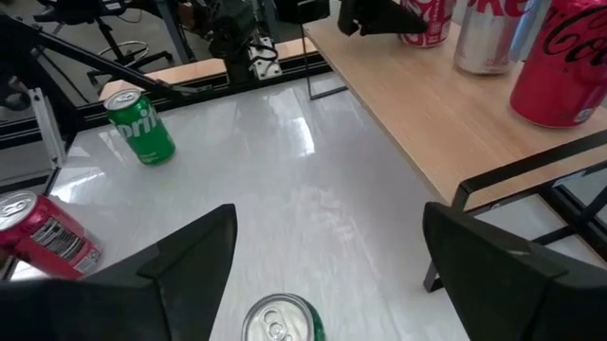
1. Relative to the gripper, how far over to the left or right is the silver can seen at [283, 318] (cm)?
left 2.5
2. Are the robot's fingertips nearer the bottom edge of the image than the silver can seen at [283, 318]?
no
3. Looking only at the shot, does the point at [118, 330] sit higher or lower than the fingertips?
lower
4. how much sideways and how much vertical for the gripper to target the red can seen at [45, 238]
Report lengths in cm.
left 30.4, down 13.9
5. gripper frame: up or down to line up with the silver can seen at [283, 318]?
down
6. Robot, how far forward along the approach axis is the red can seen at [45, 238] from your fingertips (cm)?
20.2
